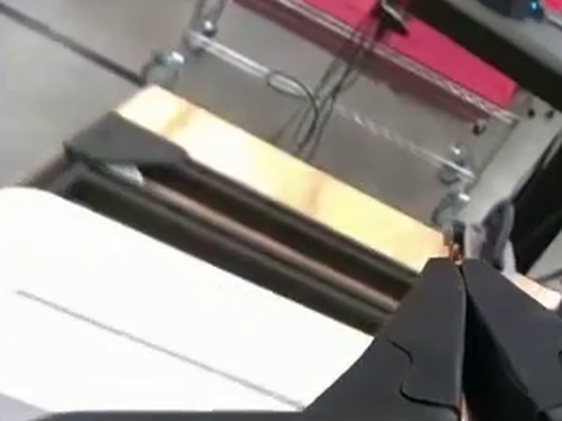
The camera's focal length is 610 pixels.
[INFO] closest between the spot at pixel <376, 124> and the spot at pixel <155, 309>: The spot at pixel <155, 309>.
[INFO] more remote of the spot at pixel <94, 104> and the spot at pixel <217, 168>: The spot at pixel <94, 104>.
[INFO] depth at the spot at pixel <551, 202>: 839 millimetres.
